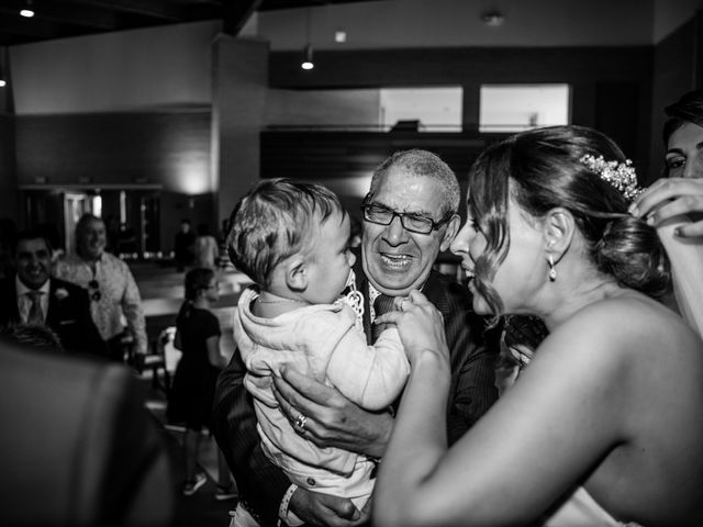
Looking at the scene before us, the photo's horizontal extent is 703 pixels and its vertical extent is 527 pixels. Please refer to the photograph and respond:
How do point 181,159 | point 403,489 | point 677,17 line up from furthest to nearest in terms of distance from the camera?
point 181,159, point 677,17, point 403,489

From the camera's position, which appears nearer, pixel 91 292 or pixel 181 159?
pixel 91 292

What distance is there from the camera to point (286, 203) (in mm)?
1406

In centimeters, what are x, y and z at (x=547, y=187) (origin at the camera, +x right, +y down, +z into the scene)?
(39, -15, 111)

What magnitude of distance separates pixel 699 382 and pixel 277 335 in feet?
2.88

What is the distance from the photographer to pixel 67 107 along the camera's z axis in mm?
16359

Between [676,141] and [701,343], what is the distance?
1.15 meters

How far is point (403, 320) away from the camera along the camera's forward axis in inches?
51.2

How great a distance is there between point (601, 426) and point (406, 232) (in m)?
1.11

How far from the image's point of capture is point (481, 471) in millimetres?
851

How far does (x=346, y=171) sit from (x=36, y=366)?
14.5 metres

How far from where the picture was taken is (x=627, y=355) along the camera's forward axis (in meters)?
0.91

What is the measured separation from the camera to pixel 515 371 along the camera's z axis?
2072mm

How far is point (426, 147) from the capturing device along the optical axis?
46.2 feet

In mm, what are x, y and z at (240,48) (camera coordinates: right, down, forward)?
(-2855, -5499, 14469)

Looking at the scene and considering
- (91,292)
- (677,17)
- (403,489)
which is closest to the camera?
(403,489)

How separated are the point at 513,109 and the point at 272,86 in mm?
8433

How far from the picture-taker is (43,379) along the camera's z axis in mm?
457

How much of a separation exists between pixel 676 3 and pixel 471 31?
181 inches

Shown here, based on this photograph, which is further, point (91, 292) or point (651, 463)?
point (91, 292)

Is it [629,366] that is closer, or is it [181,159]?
[629,366]

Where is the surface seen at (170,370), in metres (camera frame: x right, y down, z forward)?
(-1.78, 1.06, 5.58)

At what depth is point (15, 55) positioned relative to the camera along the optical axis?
16359mm
